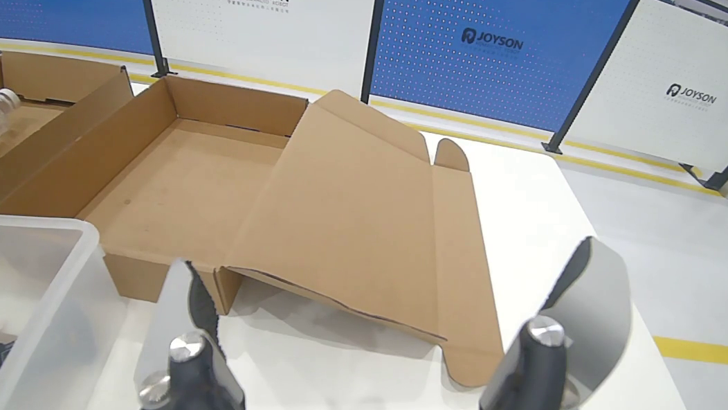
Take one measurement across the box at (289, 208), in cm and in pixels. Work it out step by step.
Actual size ~ 47.8 cm
Endpoints: (62, 149), (485, 260)
Size in the image = sqrt((485 - 62)**2 + (260 - 149)**2) = 437 px
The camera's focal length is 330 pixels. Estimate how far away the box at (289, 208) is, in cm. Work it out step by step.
Distance from the camera = focal length * actual size / size in the image = 330 * 47.8 / 437 = 36.1 cm
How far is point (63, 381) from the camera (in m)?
0.201
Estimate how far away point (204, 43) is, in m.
2.233
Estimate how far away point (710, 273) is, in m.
1.631
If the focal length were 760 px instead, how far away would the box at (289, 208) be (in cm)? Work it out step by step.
Distance from the camera = focal length * actual size / size in the image = 760 * 47.8 / 437 = 83.1 cm
